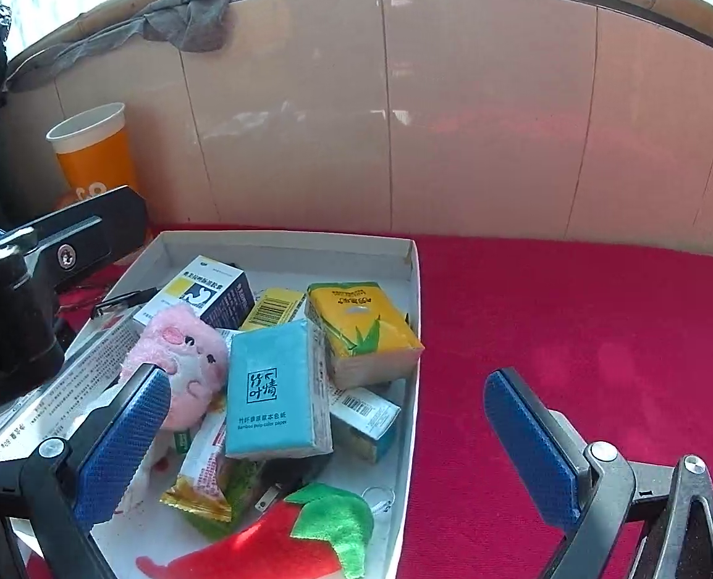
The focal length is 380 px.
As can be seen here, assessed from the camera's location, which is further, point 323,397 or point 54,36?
point 54,36

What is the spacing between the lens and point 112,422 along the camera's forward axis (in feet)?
0.24

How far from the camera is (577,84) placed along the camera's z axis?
268 millimetres

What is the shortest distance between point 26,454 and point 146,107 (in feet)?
1.14

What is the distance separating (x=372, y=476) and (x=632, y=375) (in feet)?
0.71

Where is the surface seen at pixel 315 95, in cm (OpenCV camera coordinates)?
(-3.5, -17.6, 31.3)

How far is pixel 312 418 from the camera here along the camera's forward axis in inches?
6.91

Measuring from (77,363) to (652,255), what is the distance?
0.55 metres

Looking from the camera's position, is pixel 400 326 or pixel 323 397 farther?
pixel 400 326

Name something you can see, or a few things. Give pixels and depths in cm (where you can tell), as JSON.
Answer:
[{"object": "red-covered table", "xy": [610, 333], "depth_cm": 27.3}, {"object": "white tray", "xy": [409, 295]}, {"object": "teal tissue pack", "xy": [279, 389], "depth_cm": 18.5}]

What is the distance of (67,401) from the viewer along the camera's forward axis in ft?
0.61

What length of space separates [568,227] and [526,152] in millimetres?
103

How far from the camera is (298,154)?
1.158 ft

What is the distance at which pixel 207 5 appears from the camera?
25.0cm

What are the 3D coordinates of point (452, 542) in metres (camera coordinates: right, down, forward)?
(0.057, 0.143, 0.176)

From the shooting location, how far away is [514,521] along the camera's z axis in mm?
179

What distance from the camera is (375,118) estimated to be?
322 millimetres

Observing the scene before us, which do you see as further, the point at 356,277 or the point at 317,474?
the point at 356,277
